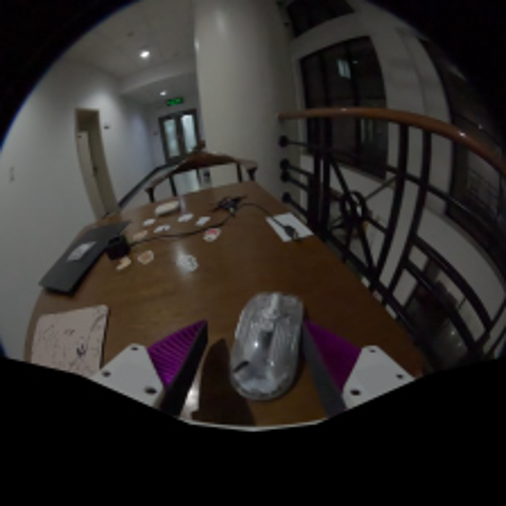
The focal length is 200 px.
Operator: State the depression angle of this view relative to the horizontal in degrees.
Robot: 36
